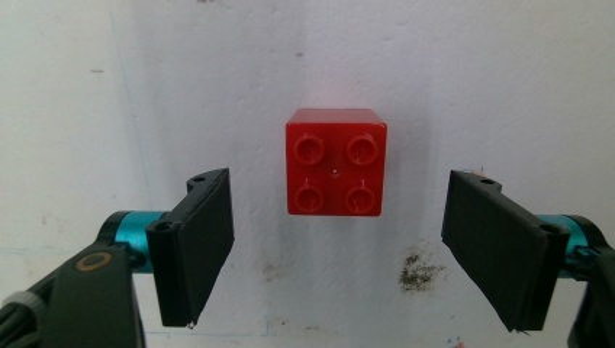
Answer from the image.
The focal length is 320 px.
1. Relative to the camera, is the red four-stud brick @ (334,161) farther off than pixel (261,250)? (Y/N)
N
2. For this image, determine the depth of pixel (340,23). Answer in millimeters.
123 mm
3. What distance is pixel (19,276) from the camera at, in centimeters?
16.9 cm
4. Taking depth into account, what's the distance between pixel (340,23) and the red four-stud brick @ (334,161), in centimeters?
6.0 cm
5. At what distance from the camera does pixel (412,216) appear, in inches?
5.7 in
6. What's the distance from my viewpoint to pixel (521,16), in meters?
0.119 m
